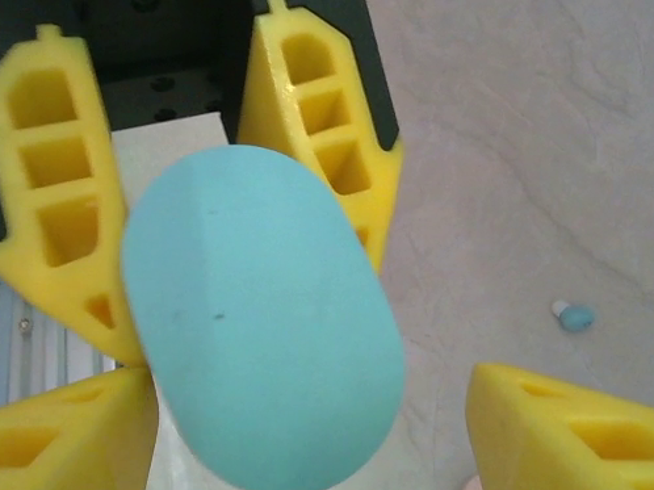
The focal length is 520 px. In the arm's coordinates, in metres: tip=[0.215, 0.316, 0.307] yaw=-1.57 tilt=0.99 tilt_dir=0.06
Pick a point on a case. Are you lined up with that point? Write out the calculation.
Case: at (263, 323)
Where the gripper would land if it went straight down: (310, 393)
Gap right in the picture ≈ -0.006 m
Gap up in the picture ≈ 0.008 m
Picture right, in the arm's axes = (cos(yaw), sin(yaw)) = (cos(-1.57), sin(-1.57)) = (0.001, -1.000)
Picture up, in the arm's axes = (-sin(yaw), cos(yaw)) = (1.000, 0.001)
Move = gap right × picture right + gap up × picture up = -0.006 × (0.001, -1.000) + 0.008 × (1.000, 0.001) = (0.008, 0.006) m
New position = tip + move = (0.215, 0.316) + (0.008, 0.006) = (0.223, 0.322) m
Distance to move = √(0.008² + 0.006²) = 0.010 m
Lined up (within 0.02 m)? 0.010 < 0.02, so yes
